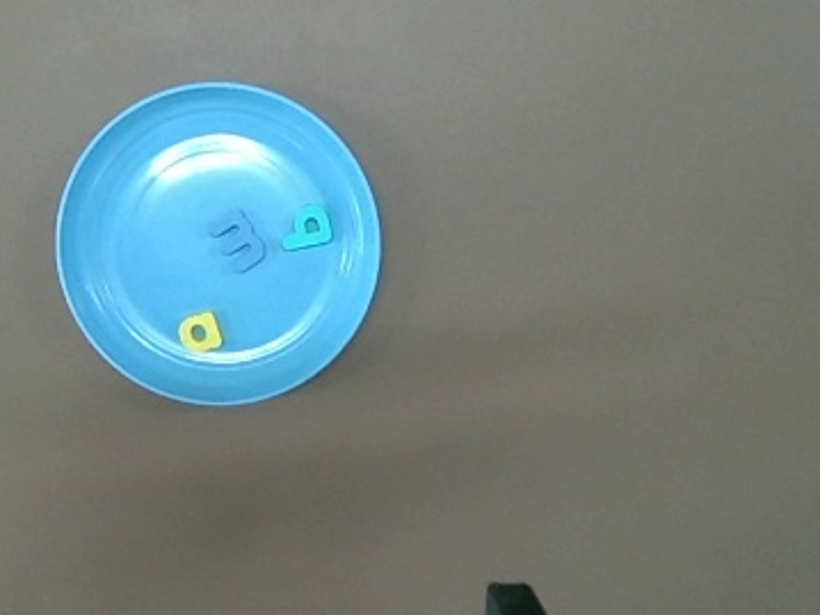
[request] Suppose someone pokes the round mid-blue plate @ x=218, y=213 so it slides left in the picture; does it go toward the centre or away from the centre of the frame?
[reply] away from the centre
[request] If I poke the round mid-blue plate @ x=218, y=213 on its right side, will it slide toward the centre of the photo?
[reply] no
